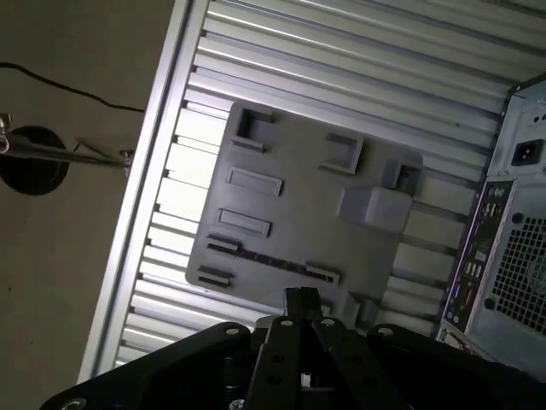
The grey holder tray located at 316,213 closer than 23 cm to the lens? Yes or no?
no
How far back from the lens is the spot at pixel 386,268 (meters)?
approx. 0.372 m
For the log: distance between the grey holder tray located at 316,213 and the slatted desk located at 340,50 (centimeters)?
approx. 18.0 cm
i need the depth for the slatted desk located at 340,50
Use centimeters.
approx. 36.7 cm
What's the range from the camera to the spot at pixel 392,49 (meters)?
approx. 0.366 m
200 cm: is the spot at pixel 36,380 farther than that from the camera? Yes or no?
no
